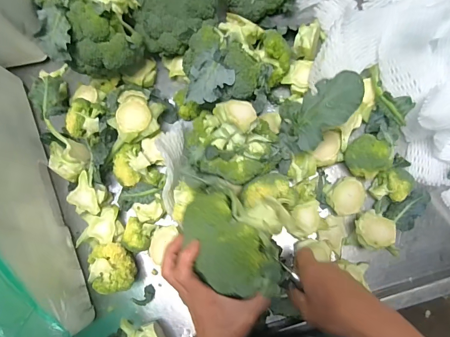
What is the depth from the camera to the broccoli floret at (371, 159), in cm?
46.3
